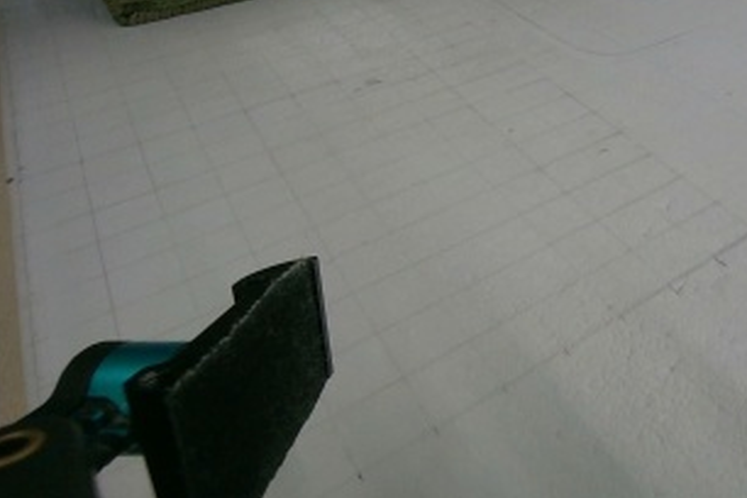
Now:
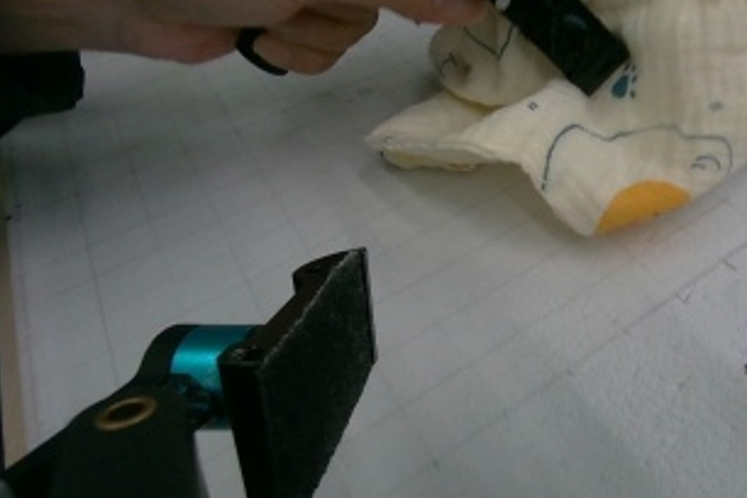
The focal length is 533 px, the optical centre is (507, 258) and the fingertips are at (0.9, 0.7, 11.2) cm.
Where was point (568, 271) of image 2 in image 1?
[568, 258]
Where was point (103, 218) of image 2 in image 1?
[109, 185]
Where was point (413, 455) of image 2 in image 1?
[415, 421]
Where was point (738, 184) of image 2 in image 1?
[728, 187]
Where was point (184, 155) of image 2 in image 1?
[191, 130]
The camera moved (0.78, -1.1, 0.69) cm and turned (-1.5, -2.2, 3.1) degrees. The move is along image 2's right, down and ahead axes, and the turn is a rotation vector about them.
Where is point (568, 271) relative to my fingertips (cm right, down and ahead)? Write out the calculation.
In image 1: (568, 258)
Lens distortion: small
With the camera's turn undone = (568, 258) rotated by (1.5, 2.2, -3.1) degrees = (588, 240)
Disparity in y = 240 - 271 = -31 px
Pixels from centre = 240 - 258 = -18 px
Depth = (focal length * move down - pixels from centre * move ahead) / disparity = (533 * (-1.1) - (-18) * 0.69) / (-31) = (-586.3 - (-12.42)) / (-31) = -573.88 / (-31) = 18.5 cm
Right of the camera = (x - centre x) * depth / focal length = (568 - 507) * 18.5 / 533 = 2.1 cm
Down from the camera = (y - centre y) * depth / focal length = (271 - 258) * 18.5 / 533 = 0.5 cm
From the fingertips = (right, down, depth) - fingertips = (2.1, 0.5, 18.5) - (0.9, 0.7, 11.2) = (1.2, -0.2, 7.3) cm
If I closed now, would that point be between the fingertips? no
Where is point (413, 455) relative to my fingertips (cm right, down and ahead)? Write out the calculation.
In image 1: (415, 421)
Lens distortion: small
With the camera's turn undone = (415, 421) rotated by (1.5, 2.2, -3.1) degrees = (445, 409)
Disparity in y = 409 - 455 = -46 px
Pixels from centre = 409 - 258 = 151 px
Depth = (focal length * move down - pixels from centre * move ahead) / disparity = (533 * (-1.1) - 151 * 0.69) / (-46) = (-586.3 - 104.19) / (-46) = -690.49 / (-46) = 15.0 cm
Right of the camera = (x - centre x) * depth / focal length = (413 - 507) * 15.0 / 533 = -2.6 cm
Down from the camera = (y - centre y) * depth / focal length = (455 - 258) * 15.0 / 533 = 5.5 cm
From the fingertips = (right, down, depth) - fingertips = (-2.6, 5.5, 15.0) - (0.9, 0.7, 11.2) = (-3.5, 4.8, 3.8) cm
If I closed now, would that point be between the fingertips? no
